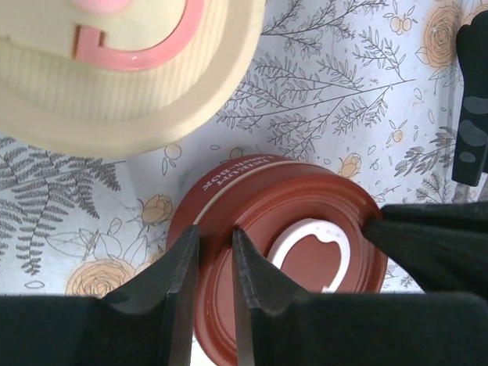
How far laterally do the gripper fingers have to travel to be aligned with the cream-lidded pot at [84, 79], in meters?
Roughly 0.043 meters left.
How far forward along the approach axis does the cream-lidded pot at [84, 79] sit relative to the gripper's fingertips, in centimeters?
About 1.8 centimeters along the axis.
